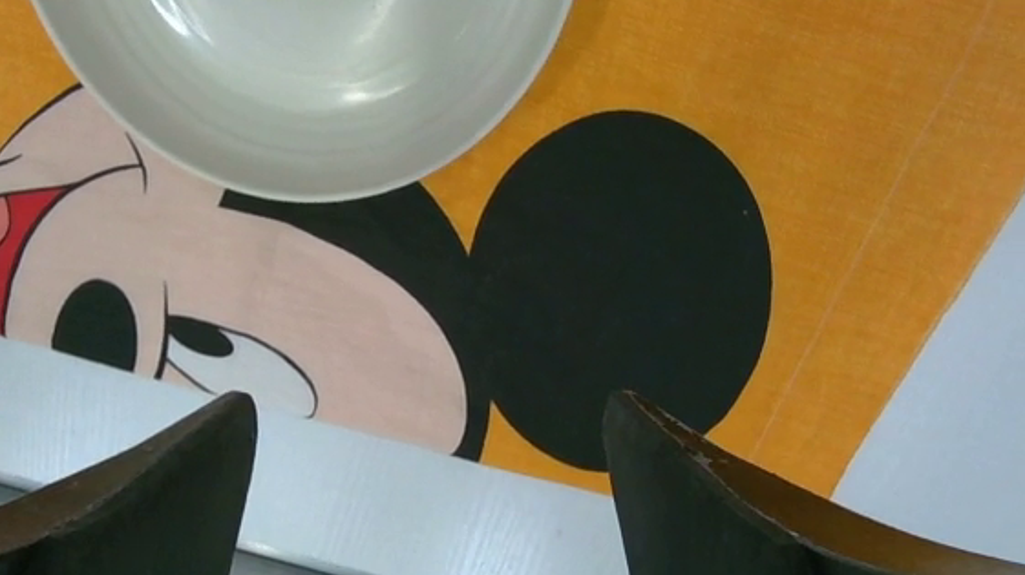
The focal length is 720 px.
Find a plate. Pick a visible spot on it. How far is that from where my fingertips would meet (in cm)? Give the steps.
Where the fingertips would meet: at (427, 401), depth ≈ 14.9 cm
Plate: at (309, 28), depth ≈ 27.2 cm
Ahead = object depth - fingertip depth = 27.2 - 14.9 = 12.3 cm
Right of the fingertips ≈ -4.8 cm
Down from the fingertips ≈ -12.5 cm
Distance = √(ahead² + right² + down²) = √(12.3² + (-4.8)² + (-12.5)²) = 18.2 cm
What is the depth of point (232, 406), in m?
0.134
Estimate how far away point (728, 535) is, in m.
0.086
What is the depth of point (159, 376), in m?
0.341
